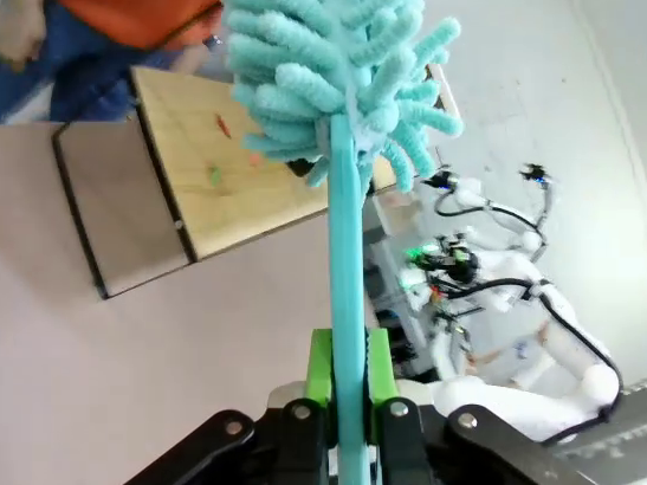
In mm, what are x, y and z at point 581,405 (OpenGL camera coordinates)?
(577, -368, -796)

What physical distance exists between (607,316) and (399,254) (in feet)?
8.265

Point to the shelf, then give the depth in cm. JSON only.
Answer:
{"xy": [266, 181], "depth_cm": 54.7}

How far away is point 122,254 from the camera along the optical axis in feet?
1.627

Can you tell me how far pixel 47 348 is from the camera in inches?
14.30

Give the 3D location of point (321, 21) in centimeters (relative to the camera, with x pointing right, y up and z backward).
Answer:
(-0.1, 6.9, -12.2)

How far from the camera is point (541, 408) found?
2.752 feet

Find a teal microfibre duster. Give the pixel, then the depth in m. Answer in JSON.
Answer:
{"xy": [332, 57], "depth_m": 0.124}

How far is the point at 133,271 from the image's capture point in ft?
1.651

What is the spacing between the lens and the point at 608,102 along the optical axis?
2945mm

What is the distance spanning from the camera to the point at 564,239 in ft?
11.017

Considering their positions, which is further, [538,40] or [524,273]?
[538,40]

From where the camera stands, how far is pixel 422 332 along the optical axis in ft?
7.460

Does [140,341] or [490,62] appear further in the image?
[490,62]

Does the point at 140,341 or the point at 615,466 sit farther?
the point at 615,466

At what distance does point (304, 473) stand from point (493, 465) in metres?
0.042

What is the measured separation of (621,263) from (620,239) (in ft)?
0.722

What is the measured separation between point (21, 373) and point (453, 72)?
3715 mm

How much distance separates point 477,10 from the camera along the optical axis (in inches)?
124.31
